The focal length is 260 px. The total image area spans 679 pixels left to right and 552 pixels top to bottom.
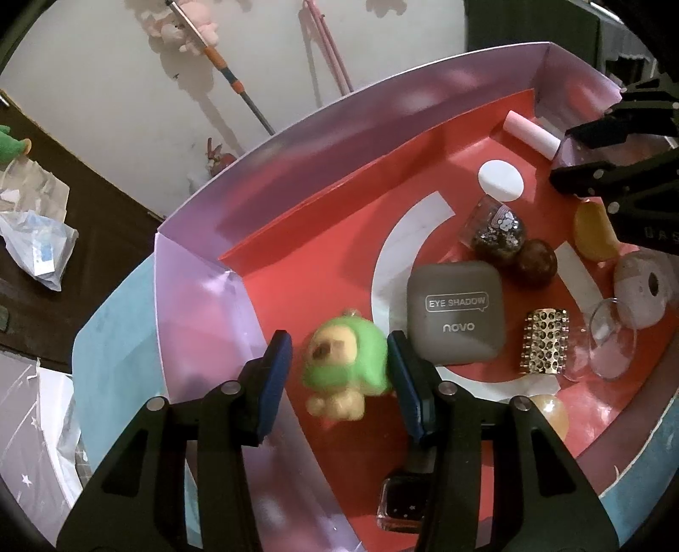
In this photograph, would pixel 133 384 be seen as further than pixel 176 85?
No

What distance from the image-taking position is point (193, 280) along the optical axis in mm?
134

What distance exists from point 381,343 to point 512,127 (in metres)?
0.160

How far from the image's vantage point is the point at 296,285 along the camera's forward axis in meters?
0.155

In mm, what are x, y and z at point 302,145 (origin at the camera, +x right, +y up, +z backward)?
(-17, 63, -120)

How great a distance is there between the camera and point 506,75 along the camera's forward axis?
112 millimetres

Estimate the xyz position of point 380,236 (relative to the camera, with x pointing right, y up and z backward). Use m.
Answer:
(0.025, 0.020, -0.149)

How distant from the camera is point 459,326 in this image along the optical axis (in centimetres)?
10.5

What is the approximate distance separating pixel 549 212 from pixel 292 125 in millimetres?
157

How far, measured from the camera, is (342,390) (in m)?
0.090

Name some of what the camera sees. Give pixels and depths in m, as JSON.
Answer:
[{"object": "lilac-walled tray", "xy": [200, 297], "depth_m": 0.133}, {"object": "studded gold tube", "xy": [545, 342], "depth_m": 0.085}, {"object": "green-hooded bear toy", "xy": [344, 370], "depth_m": 0.092}, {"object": "grey eye shadow case", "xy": [456, 312], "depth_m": 0.107}]

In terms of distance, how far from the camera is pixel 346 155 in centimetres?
13.4

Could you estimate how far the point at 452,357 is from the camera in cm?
10.5

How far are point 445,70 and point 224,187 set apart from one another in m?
0.138

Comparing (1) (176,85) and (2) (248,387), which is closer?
(2) (248,387)

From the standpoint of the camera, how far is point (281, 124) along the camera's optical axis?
98.0 centimetres

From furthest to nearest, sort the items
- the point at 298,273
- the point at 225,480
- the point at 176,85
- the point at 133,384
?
the point at 176,85 → the point at 133,384 → the point at 298,273 → the point at 225,480

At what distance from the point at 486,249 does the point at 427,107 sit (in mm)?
87
